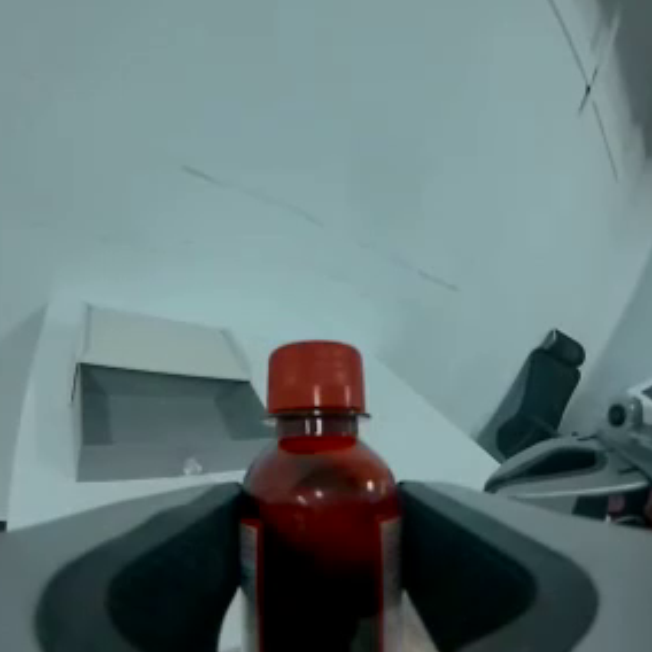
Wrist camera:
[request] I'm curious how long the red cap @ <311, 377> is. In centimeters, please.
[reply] Roughly 3.0 centimetres.
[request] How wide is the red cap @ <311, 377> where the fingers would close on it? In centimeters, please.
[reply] Just about 2.1 centimetres.
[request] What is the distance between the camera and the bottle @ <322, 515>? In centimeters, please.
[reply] It's about 9.1 centimetres away.
